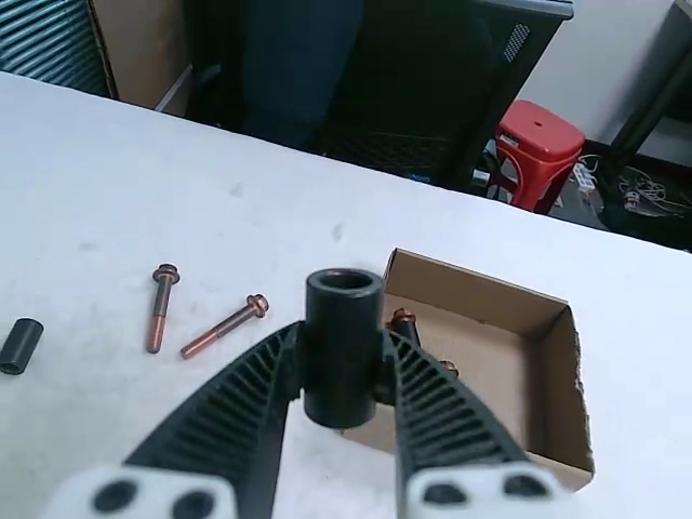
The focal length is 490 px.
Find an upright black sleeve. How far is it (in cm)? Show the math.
Location: (343, 314)
Edges: (342, 429), (344, 268)
Size in pixels = √((344 - 342)² + (429 - 268)²) = 161 px
Real size ≈ 4.4 cm
Distance = focal length · real size / size in pixels = 490 · 4.4 / 161 = 13.4 cm
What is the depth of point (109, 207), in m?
0.44
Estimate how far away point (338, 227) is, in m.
0.48
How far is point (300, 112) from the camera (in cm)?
56.2
